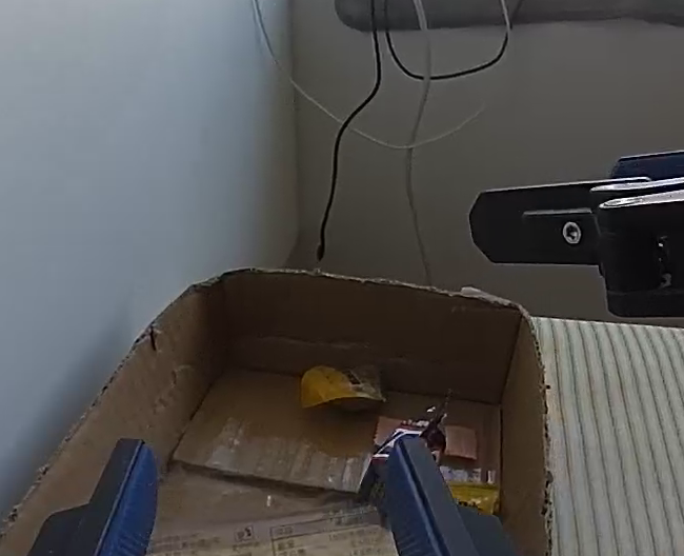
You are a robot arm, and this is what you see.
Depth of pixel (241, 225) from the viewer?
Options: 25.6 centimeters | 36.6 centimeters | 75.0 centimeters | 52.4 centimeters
52.4 centimeters
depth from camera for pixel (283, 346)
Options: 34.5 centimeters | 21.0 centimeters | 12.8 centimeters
34.5 centimeters
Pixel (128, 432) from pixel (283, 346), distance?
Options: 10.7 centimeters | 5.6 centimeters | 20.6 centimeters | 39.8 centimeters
10.7 centimeters
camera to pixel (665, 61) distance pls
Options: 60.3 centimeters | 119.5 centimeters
60.3 centimeters
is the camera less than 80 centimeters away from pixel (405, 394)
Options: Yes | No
Yes
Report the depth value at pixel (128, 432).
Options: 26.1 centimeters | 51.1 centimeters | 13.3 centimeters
26.1 centimeters
